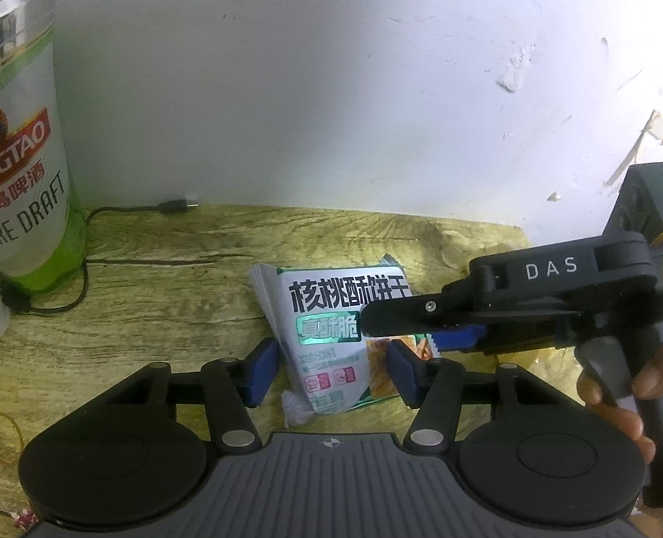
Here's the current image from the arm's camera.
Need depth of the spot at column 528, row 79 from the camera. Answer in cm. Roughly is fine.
16 cm
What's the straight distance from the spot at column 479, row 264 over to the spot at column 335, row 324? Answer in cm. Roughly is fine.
8 cm
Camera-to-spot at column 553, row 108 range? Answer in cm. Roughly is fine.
18 cm
